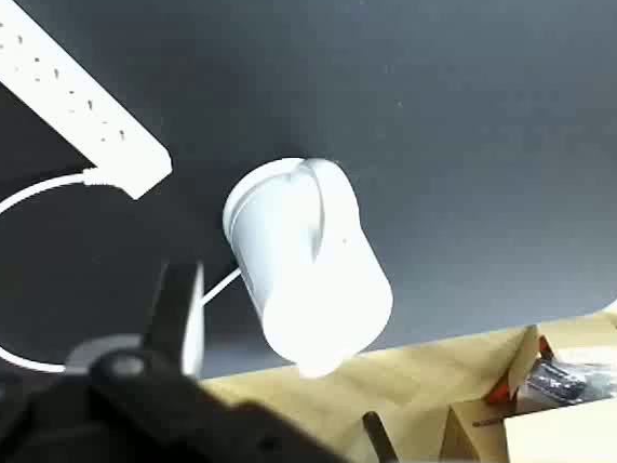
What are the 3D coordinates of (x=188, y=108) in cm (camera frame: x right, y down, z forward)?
(-11.8, -12.0, 76.7)

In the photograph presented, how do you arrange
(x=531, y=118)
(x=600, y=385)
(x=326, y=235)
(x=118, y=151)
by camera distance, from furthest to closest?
1. (x=600, y=385)
2. (x=531, y=118)
3. (x=118, y=151)
4. (x=326, y=235)

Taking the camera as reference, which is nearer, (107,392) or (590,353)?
(107,392)

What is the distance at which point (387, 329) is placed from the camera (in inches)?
40.27

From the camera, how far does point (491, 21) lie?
804 millimetres

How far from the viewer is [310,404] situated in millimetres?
2192

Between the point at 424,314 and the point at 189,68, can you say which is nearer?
the point at 189,68

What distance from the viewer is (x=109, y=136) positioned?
2.409ft

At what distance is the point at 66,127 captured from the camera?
71.8 cm

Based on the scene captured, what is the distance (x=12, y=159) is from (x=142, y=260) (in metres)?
0.181

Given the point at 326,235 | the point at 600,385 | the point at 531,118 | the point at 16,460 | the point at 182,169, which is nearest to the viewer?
the point at 16,460

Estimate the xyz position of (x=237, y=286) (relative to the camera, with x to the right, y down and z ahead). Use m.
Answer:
(-0.083, 0.063, 0.914)

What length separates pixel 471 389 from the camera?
234.6cm

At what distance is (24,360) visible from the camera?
0.891 meters

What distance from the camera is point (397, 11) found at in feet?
2.523

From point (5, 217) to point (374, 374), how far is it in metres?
1.545

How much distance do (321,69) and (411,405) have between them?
5.535 feet

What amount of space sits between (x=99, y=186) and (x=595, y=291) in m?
0.680

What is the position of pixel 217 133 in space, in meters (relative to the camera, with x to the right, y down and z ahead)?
(-0.092, -0.099, 0.792)

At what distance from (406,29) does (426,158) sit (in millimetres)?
158

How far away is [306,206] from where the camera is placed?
0.759 meters

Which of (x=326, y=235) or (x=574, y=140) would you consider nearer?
(x=326, y=235)

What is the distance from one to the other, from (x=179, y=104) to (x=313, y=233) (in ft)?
0.603
